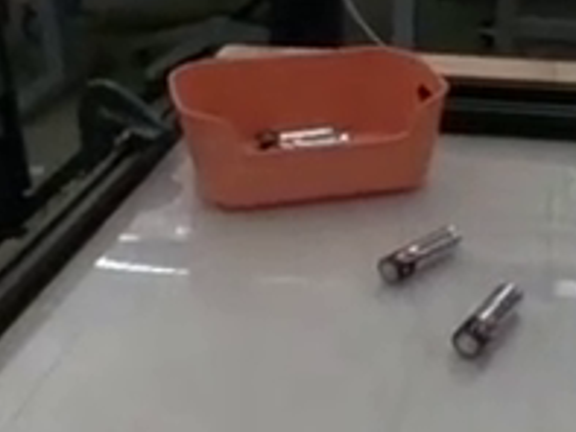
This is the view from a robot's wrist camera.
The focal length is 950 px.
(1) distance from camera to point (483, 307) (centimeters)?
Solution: About 42.5cm
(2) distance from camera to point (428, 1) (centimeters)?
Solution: About 343.8cm
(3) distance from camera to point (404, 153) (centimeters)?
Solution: About 55.2cm
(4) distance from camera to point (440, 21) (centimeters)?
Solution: About 337.1cm
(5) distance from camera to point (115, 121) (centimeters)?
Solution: About 62.9cm
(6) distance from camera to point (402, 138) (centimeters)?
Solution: About 54.7cm
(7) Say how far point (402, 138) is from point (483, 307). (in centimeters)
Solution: About 15.1cm
